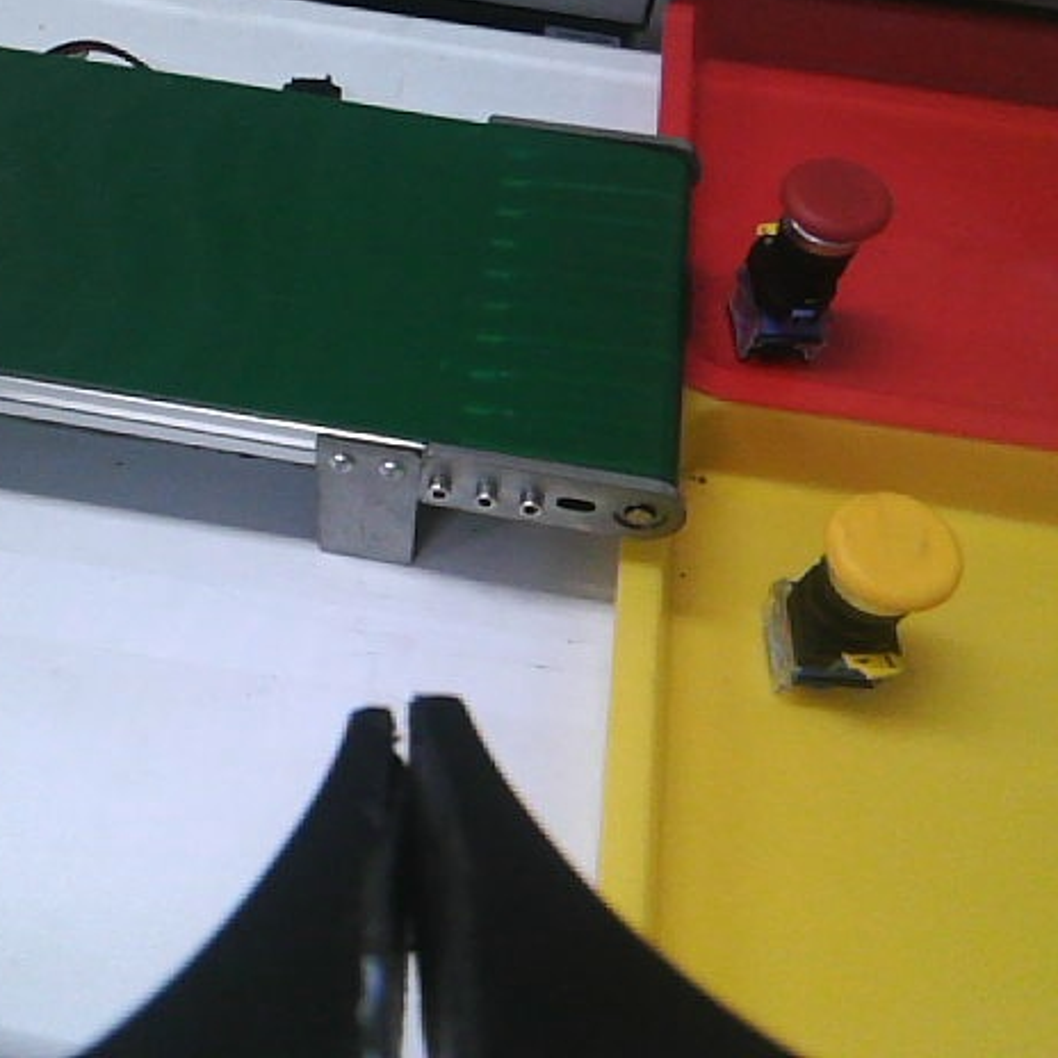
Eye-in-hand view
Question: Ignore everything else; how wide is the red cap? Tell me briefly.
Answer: Around 36 mm across.

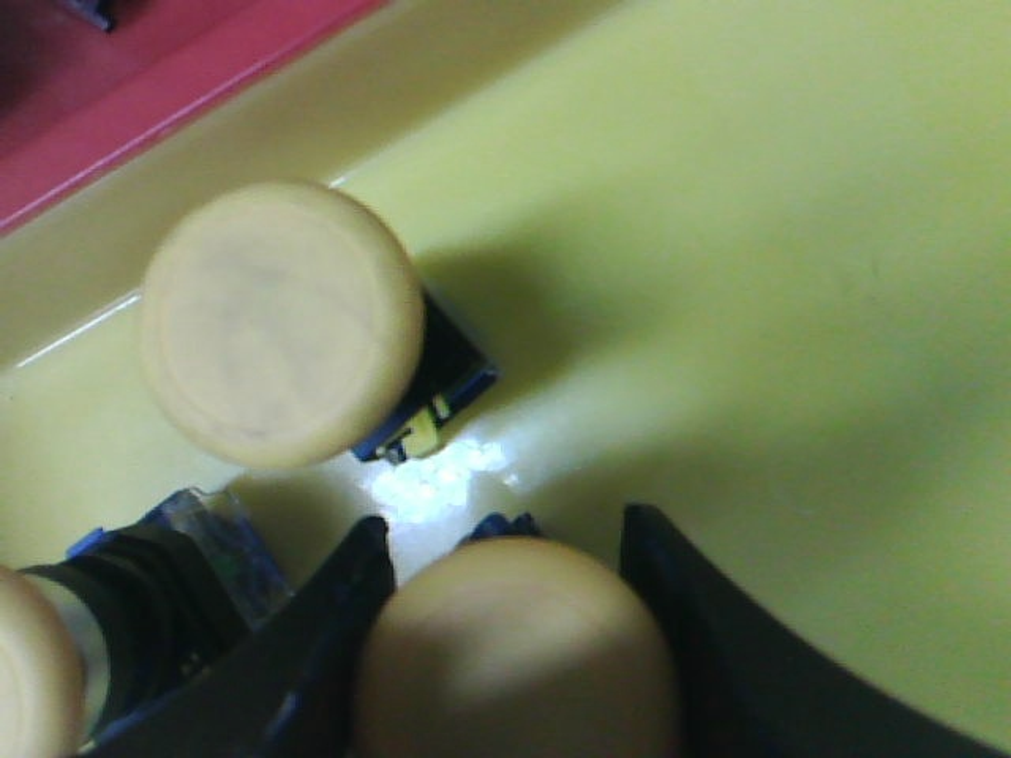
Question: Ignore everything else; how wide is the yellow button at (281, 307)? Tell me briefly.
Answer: Around 38 mm across.

